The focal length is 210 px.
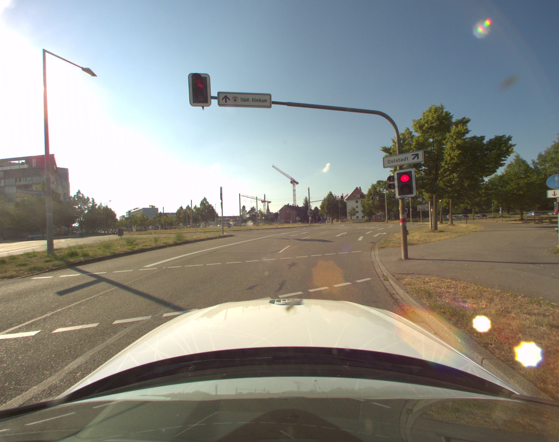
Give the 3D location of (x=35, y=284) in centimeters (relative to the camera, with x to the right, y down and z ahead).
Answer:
(-666, 171, 562)

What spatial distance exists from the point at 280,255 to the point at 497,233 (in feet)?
47.4

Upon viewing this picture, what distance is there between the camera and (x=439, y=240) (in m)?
11.9

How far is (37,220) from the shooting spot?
46.2 meters

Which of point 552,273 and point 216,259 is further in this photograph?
point 216,259

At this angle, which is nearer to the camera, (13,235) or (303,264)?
(303,264)

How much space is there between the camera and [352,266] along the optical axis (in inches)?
265

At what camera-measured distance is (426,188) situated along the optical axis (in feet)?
52.0

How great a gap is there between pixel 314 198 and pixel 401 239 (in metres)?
35.8

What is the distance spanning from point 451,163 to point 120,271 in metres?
18.5

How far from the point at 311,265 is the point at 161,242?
12863 millimetres

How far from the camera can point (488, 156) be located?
1299 cm

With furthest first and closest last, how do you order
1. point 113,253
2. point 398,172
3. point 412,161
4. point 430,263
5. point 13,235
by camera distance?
1. point 13,235
2. point 398,172
3. point 113,253
4. point 412,161
5. point 430,263

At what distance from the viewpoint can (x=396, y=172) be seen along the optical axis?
16714 millimetres

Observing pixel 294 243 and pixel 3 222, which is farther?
pixel 3 222

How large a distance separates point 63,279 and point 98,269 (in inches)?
50.4

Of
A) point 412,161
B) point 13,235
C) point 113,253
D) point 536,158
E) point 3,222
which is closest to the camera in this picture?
point 412,161

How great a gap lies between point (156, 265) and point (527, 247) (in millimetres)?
14114

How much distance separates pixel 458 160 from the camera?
13.3 metres

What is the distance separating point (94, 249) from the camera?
1156 cm

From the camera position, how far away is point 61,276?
6.40 metres

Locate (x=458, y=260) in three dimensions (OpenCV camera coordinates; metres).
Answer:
(5.56, 1.29, 6.65)

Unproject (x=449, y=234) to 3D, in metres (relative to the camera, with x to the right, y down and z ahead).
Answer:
(11.84, 1.02, 14.86)
